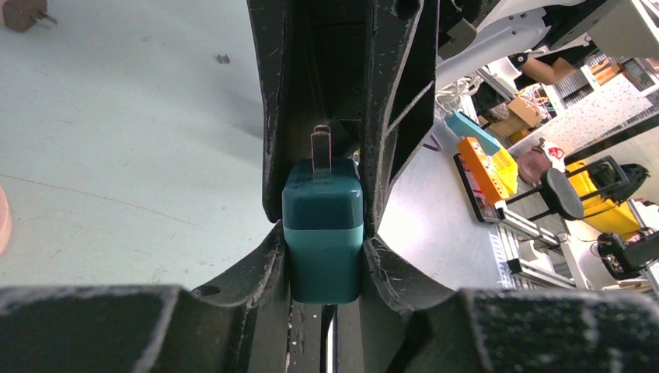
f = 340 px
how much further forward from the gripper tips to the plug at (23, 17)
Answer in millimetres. Around 245 millimetres.
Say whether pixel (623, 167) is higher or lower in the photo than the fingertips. Higher.
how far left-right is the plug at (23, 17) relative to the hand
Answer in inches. Left: 11.4 inches.
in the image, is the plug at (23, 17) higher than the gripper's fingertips Yes.
